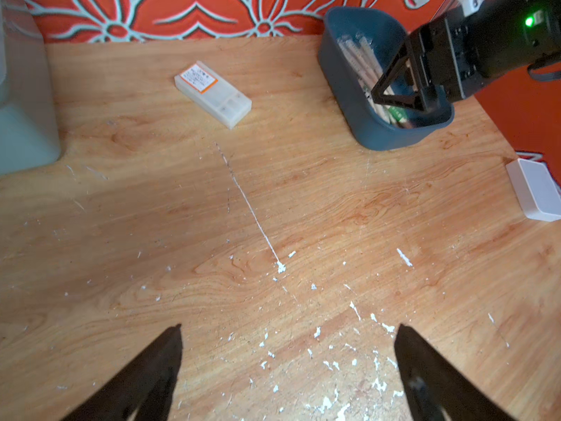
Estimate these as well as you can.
<question>Tell me the end-effector-frame translation to the small translucent white case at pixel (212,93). Give it in mm.</question>
<answer>left by 100 mm, up by 69 mm and forward by 288 mm</answer>
<question>Left/right offset of the storage box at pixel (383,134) with respect to the end effector? Give it in mm.</question>
<answer>right by 139 mm</answer>
<question>tell me up or down in the wrist image to point at the storage box</question>
<answer>up</answer>
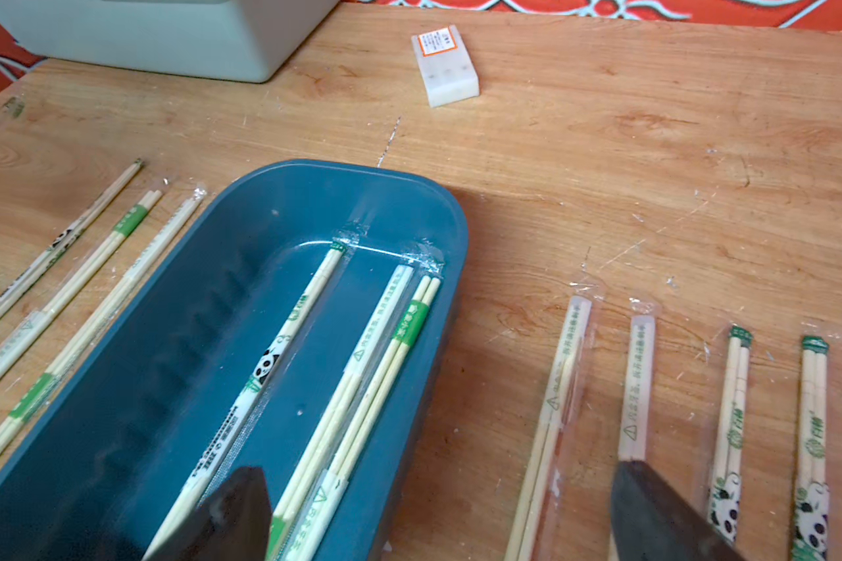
<question>Left/right offset of the storage box at pixel (164,354) with respect to the end effector? Give it in mm.</question>
<answer>left by 156 mm</answer>
